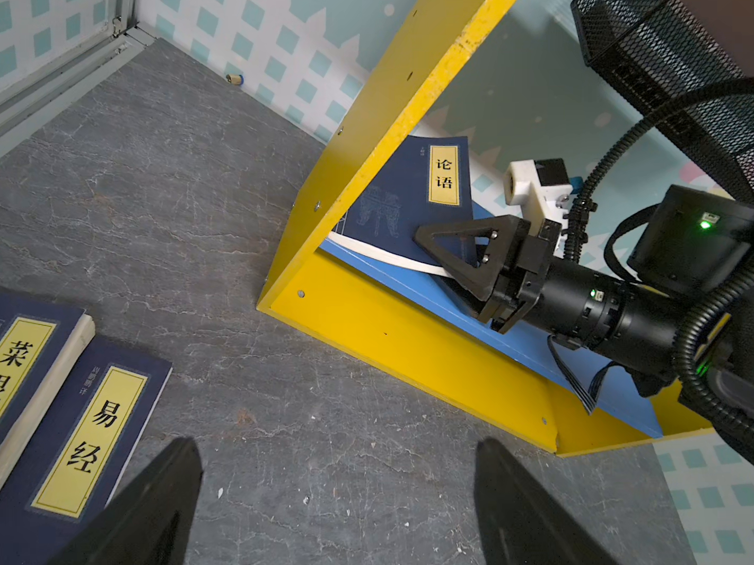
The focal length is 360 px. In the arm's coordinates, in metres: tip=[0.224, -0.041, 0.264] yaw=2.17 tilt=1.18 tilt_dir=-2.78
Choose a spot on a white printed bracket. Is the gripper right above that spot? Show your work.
White printed bracket: pixel (529, 186)
Going straight down, the gripper lands at: (160, 520)
Error right in the image ≈ 0.206 m
Error up in the image ≈ 0.220 m
Image right, in the arm's axes = (cos(yaw), sin(yaw)) = (cos(2.17), sin(2.17)) = (-0.564, 0.826)
Image up, in the arm's axes = (-sin(yaw), cos(yaw)) = (-0.826, -0.564)
Move = error right · image right + error up · image up = 0.206 · (-0.564, 0.826) + 0.220 · (-0.826, -0.564) = (-0.298, 0.046) m
Goal = tip + move = (0.224, -0.041) + (-0.298, 0.046) = (-0.074, 0.005) m
Distance to move = √((-0.298)² + 0.046²) = 0.302 m
Lined up (within 0.02 m)? 0.302 ≥ 0.02, so no
